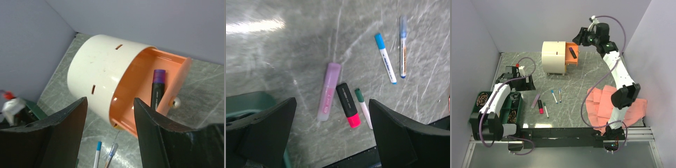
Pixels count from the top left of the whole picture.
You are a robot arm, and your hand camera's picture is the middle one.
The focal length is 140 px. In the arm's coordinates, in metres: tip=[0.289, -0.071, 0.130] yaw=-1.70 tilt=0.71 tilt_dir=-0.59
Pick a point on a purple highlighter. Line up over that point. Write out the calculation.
Purple highlighter: at (328, 91)
Where the gripper would land: (312, 78)
Gap right in the image ≈ 0.026 m
Gap up in the image ≈ -0.024 m
Image right, in the arm's axes = (cos(yaw), sin(yaw)) = (cos(-1.70), sin(-1.70)) = (-0.129, -0.992)
Image up, in the arm's axes = (-sin(yaw), cos(yaw)) = (0.992, -0.129)
Move = gap right × image right + gap up × image up = 0.026 × (-0.129, -0.992) + (-0.024) × (0.992, -0.129) = (-0.027, -0.023) m
Goal = tip + move = (0.289, -0.071) + (-0.027, -0.023) = (0.262, -0.094) m
Distance to move = √((-0.027)² + (-0.023)²) = 0.035 m
Lined up before the move (within 0.02 m)? 0.035 ≥ 0.02, so no
